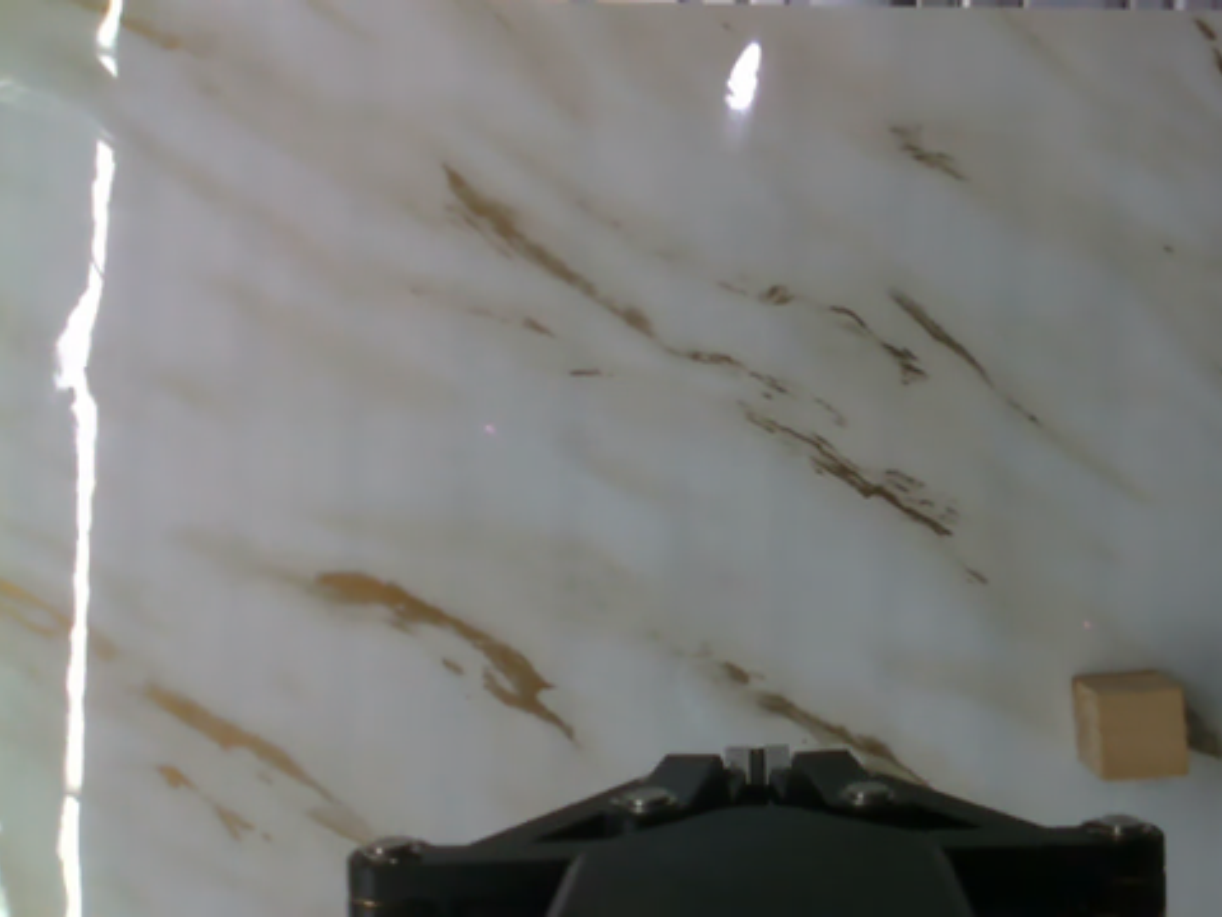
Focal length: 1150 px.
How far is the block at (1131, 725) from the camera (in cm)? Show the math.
Real size ~ 3.6 cm
Edge pixels: (1078, 730), (1185, 721)
Size in the image = sqrt((1185 - 1078)**2 + (730 - 721)**2) = 107 px
Distance = focal length * real size / size in the image = 1150 * 3.6 / 107 = 38.7 cm
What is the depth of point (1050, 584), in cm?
42.0
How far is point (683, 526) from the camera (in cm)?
42.0
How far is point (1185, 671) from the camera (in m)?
0.420
